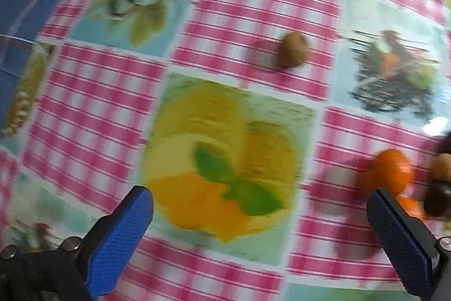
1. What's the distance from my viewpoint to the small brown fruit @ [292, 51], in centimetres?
17.6 centimetres
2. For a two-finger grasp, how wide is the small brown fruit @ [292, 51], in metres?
0.021 metres
